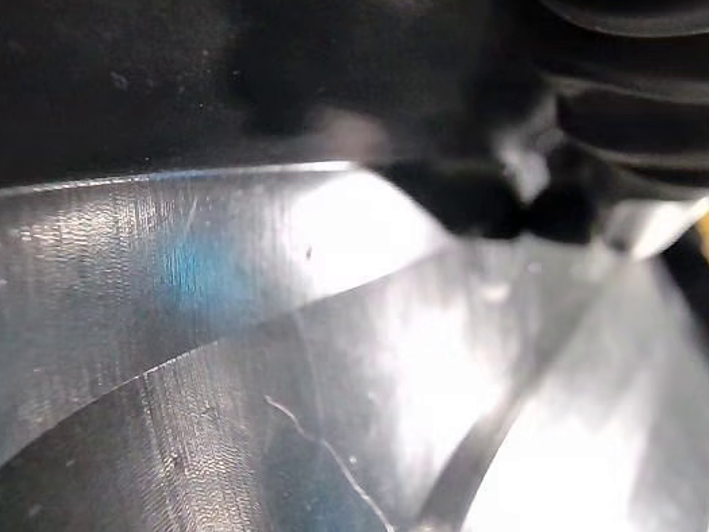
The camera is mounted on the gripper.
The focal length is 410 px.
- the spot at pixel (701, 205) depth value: 9 centimeters.
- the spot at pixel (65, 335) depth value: 5 centimeters.
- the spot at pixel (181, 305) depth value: 6 centimeters.
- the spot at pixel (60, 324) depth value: 5 centimeters.
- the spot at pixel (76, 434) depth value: 5 centimeters.
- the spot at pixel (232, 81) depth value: 7 centimeters.
